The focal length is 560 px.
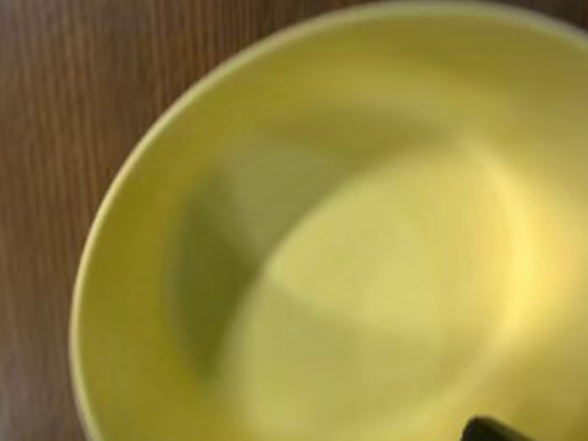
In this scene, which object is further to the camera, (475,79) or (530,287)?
(530,287)

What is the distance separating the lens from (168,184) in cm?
13.1

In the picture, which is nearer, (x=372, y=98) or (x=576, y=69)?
(x=576, y=69)

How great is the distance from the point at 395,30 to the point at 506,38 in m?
0.021

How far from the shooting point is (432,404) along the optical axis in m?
0.158

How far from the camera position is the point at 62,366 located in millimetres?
145

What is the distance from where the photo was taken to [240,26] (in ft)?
0.442

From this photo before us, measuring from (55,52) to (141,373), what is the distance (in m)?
0.080

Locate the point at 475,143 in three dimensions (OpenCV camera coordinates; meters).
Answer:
(0.043, -0.019, 0.146)

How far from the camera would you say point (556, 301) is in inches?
5.88

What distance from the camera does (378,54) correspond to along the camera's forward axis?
12.7cm

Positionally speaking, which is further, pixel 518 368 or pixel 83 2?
pixel 518 368

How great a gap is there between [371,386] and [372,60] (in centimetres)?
8.5

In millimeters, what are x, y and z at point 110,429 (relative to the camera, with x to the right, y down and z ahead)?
(-38, 43, 109)

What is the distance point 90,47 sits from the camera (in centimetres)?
13.0

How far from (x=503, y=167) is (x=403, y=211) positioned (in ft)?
0.084

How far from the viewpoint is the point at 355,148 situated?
143 mm

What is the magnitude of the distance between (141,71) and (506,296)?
0.110 m

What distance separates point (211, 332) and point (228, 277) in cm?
1.6

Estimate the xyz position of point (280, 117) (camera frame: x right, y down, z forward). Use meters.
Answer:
(-0.004, -0.025, 0.138)

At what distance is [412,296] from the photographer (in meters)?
0.153
